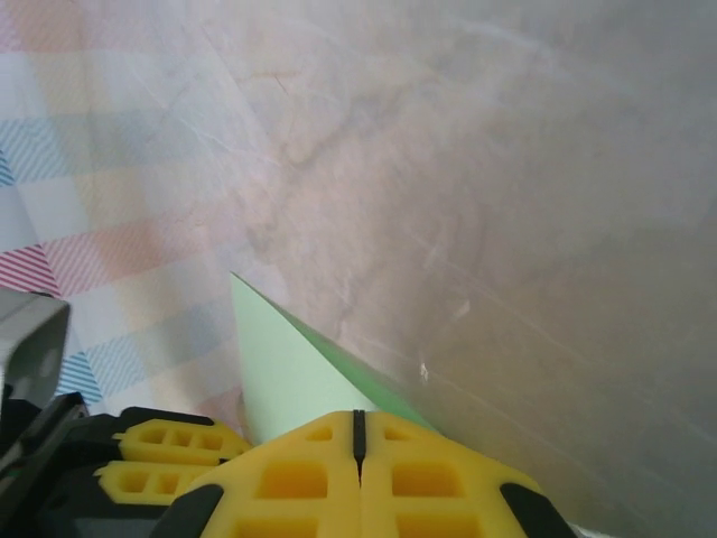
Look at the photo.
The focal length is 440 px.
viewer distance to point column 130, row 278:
10 inches.
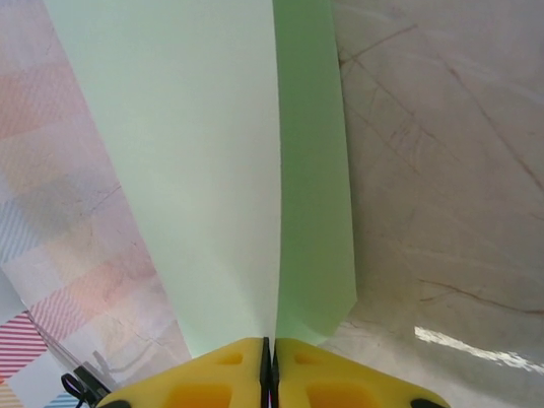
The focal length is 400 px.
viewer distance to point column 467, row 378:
3 inches.
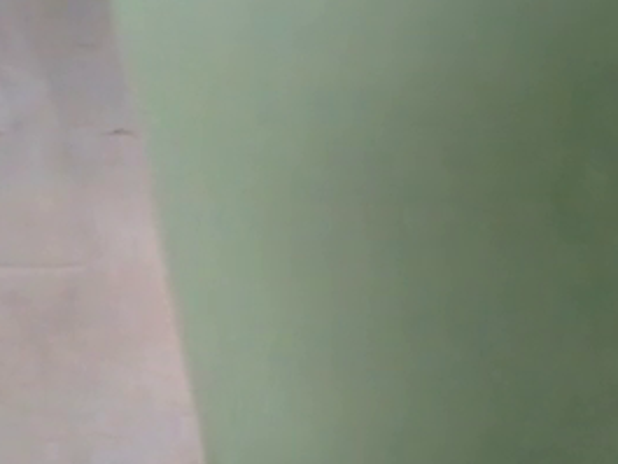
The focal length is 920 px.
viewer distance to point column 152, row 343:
12 inches.
